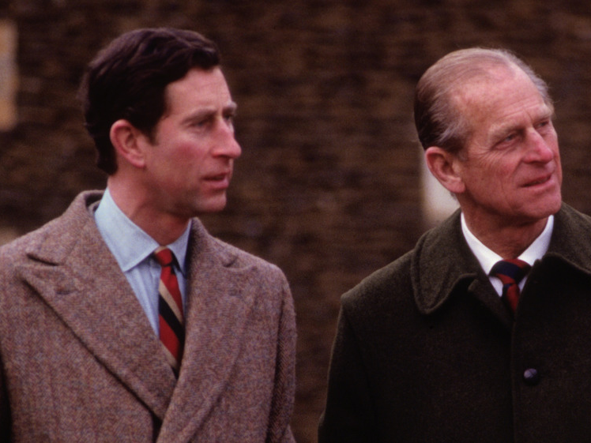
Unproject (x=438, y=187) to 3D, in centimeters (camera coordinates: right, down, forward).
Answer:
(90, -21, 1386)

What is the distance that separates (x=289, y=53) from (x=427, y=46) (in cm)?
88

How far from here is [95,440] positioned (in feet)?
17.6

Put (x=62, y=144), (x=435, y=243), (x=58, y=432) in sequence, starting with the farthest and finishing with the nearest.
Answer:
(x=62, y=144) → (x=435, y=243) → (x=58, y=432)

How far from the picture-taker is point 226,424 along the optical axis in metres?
5.68

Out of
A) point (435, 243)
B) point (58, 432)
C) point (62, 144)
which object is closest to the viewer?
point (58, 432)

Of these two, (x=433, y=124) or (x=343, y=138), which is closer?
(x=433, y=124)

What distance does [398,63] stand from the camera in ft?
45.8

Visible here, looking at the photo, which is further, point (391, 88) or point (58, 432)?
point (391, 88)

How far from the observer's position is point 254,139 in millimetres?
13956

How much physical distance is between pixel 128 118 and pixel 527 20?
333 inches

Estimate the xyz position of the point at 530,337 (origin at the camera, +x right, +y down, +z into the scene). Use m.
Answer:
(0.63, 0.31, 5.87)

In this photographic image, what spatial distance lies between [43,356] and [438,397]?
46.1 inches

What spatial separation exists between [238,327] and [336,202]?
796 centimetres

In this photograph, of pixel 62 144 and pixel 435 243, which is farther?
pixel 62 144

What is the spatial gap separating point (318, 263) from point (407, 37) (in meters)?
1.54

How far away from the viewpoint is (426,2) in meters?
14.0

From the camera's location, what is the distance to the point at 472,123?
6077 mm

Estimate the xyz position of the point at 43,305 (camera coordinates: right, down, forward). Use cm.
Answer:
(-63, 21, 555)

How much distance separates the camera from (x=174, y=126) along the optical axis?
5.74m

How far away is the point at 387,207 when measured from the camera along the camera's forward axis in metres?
13.9

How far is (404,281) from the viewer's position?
6357mm

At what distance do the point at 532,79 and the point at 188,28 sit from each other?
7946 millimetres
